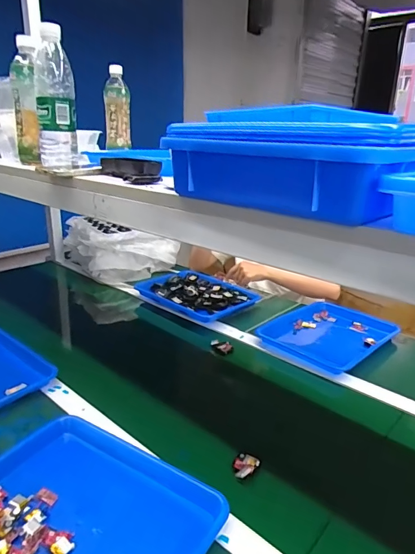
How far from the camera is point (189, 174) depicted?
16.47 inches

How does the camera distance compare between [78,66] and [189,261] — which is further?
[78,66]

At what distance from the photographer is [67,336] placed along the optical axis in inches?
62.36

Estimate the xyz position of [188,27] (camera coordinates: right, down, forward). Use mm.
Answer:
(-106, -1358, 2167)

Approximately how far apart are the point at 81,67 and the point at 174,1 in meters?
0.790

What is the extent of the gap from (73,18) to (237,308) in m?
1.292

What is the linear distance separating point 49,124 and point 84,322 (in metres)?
1.125

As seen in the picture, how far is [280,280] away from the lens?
1.163 metres

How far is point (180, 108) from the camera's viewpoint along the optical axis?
7.565ft

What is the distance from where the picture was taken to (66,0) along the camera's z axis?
57.05 inches

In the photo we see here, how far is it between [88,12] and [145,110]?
1.717ft

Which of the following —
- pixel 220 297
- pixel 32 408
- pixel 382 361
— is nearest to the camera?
pixel 32 408

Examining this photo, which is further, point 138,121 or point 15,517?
point 138,121

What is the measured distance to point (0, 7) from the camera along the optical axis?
1170 mm

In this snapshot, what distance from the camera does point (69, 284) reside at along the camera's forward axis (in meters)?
1.463

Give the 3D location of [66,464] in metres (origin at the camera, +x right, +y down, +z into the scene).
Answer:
(-0.215, 0.285, 0.607)

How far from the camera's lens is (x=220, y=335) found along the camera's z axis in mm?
981

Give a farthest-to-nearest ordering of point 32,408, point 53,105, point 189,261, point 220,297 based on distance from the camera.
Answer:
point 189,261
point 220,297
point 32,408
point 53,105

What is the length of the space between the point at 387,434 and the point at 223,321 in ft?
1.562

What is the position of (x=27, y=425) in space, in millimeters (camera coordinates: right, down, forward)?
(-306, 253, 677)

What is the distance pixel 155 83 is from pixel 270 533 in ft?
6.842

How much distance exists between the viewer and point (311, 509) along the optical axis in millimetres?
549
